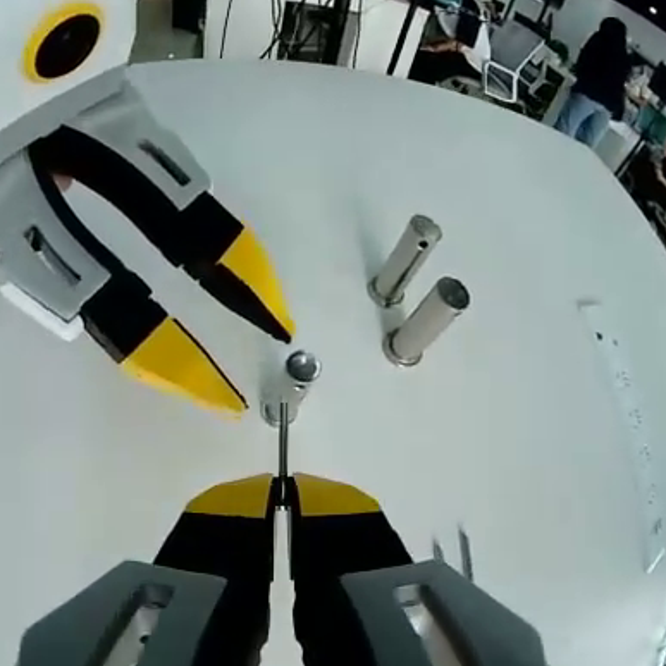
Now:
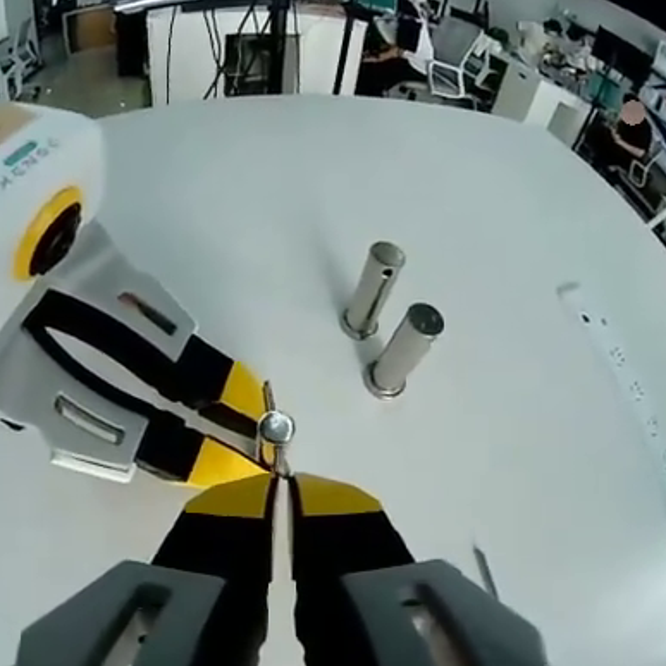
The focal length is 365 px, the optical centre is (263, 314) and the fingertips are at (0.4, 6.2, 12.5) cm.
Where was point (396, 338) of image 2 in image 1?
[420, 308]
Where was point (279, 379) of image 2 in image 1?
[304, 329]
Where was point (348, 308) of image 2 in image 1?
[378, 276]
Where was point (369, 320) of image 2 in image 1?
[396, 289]
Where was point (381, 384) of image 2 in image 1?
[398, 352]
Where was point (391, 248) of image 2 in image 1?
[430, 223]
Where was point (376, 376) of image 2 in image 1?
[395, 343]
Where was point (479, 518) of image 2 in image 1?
[468, 506]
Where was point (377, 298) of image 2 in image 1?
[408, 269]
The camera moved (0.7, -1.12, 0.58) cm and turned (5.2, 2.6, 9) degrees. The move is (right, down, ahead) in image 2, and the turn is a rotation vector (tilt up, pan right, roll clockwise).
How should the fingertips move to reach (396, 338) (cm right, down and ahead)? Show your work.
Match in image 1: (420, 308)
Lens distortion: too large to triangulate
Depth by eye ≈ 17.0 cm
Right of the camera ≈ 6.5 cm
Down from the camera ≈ 1.2 cm
From the fingertips = (right, down, depth) - fingertips = (6.5, 1.2, 17.0) - (0.4, 6.2, 12.5) = (6.1, -5.0, 4.5) cm
Would the fingertips close on that exact spot? no
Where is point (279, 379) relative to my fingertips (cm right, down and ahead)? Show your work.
Match in image 1: (304, 329)
Lens distortion: small
With the camera's turn undone = (304, 329) rotated by (-5.2, -2.6, -9) degrees = (292, 357)
Parallax in y = 357 - 379 = -22 px
Pixels from centre = 357 - 314 = 43 px
Depth = (focal length · move down - pixels from centre · move ahead) / parallax = (365 · (-1.12) - 43 · 0.58) / (-22) = (-408.8 - 24.94) / (-22) = -433.74 / (-22) = 19.7 cm
Right of the camera = (x - centre x) · depth / focal length = (279 - 263) · 19.7 / 365 = 0.9 cm
Down from the camera = (y - centre y) · depth / focal length = (379 - 314) · 19.7 / 365 = 3.5 cm
From the fingertips = (right, down, depth) - fingertips = (0.9, 3.5, 19.7) - (0.4, 6.2, 12.5) = (0.5, -2.7, 7.2) cm
Would the fingertips close on that exact spot? no
